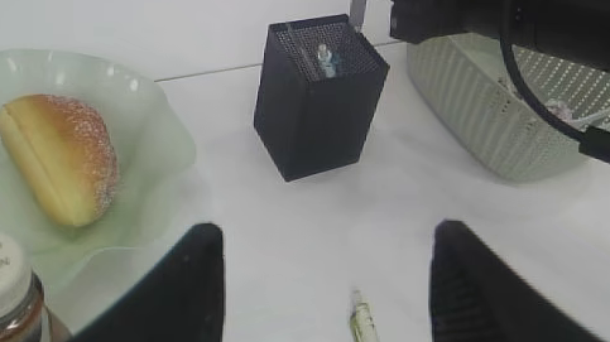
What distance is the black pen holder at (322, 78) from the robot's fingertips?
approx 0.322 m
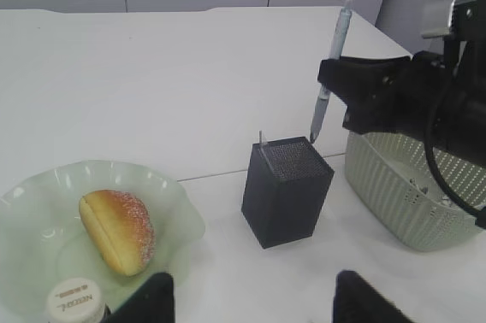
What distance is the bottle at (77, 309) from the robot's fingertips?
approx 0.167 m
